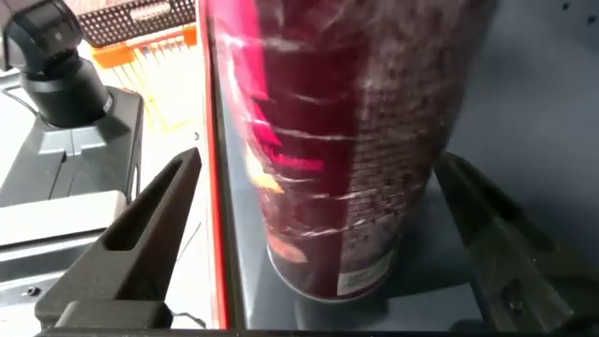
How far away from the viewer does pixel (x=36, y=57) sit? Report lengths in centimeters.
34.7
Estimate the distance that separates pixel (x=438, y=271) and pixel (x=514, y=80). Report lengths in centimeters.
16.5
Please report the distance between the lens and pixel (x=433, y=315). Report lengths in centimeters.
14.4
